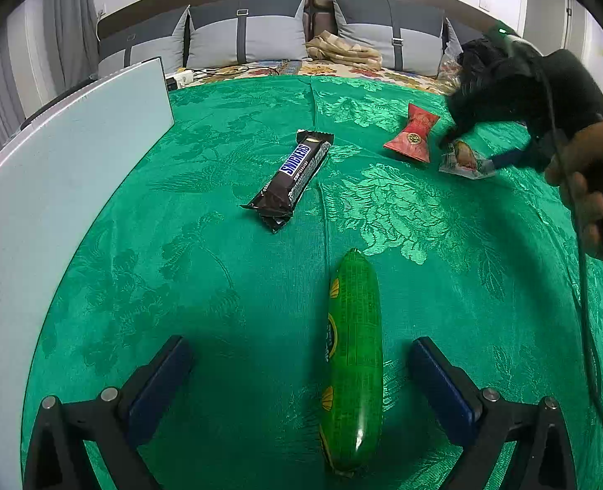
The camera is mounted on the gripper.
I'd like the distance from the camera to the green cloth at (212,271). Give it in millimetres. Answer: 136
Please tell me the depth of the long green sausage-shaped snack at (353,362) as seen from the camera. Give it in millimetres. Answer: 85
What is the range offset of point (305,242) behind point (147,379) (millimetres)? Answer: 84
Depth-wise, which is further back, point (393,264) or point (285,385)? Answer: point (393,264)
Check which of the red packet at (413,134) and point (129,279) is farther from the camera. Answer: red packet at (413,134)
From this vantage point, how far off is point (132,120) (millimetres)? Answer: 197
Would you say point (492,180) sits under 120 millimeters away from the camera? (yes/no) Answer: no
